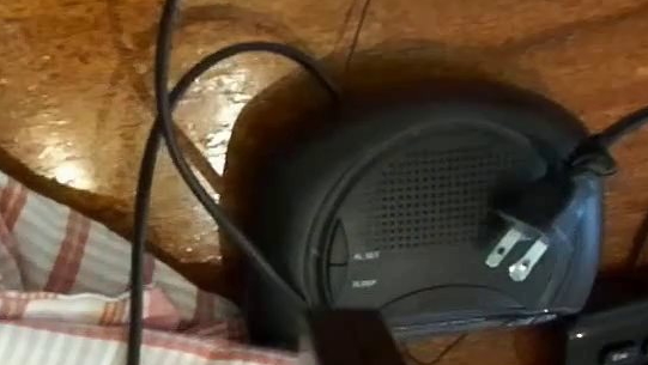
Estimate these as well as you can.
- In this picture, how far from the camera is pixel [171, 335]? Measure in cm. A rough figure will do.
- 31 cm.
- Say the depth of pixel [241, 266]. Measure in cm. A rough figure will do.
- 36 cm.
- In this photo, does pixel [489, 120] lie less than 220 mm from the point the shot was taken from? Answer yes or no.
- No.
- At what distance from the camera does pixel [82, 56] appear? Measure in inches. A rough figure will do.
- 12 in.
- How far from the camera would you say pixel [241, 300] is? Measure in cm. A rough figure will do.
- 36 cm.
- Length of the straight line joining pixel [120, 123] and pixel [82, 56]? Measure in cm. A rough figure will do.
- 3 cm.
